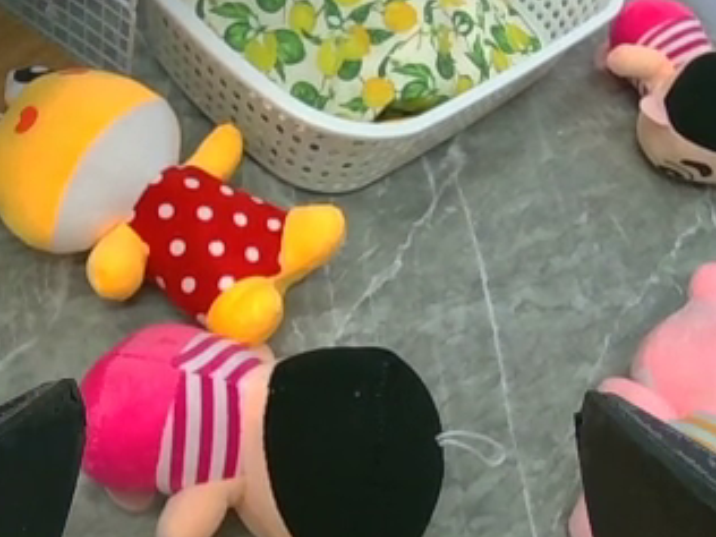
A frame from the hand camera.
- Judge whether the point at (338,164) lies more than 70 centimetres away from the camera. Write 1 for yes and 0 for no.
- 0
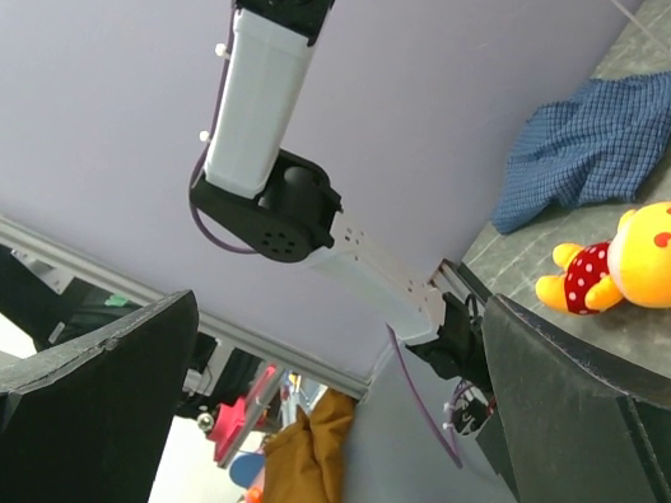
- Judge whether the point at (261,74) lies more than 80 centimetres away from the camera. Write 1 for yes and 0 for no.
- 0
